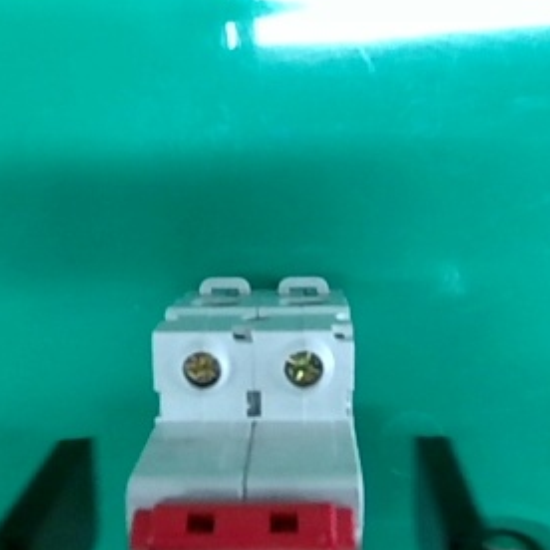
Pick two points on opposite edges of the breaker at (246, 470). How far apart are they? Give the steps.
Actual size ≈ 3.6 cm
Opposite edges: (134, 470), (359, 470)
Apparent size = 359 − 134 = 225 px
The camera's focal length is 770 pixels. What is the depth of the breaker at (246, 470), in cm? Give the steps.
Depth = focal length × actual size / apparent size = 770 × 3.6 / 225 = 12.3 cm
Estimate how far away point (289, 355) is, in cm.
14.0
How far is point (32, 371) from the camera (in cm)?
17.7
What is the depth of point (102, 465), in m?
0.179
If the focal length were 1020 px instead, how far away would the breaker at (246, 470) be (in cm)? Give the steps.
Depth = focal length × actual size / apparent size = 1020 × 3.6 / 225 = 16.3 cm
